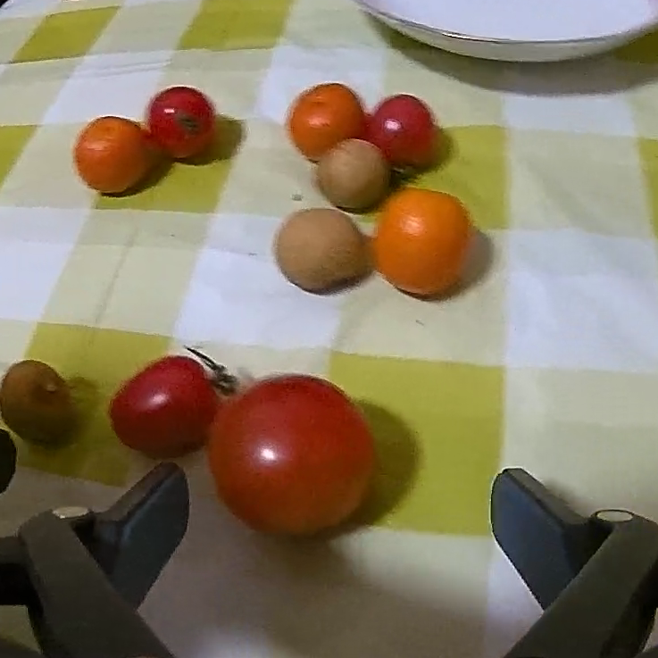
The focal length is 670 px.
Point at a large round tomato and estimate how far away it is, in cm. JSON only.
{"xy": [293, 447], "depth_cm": 15.7}
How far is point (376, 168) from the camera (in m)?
0.23
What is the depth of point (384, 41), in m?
0.30
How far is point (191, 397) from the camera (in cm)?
18.4
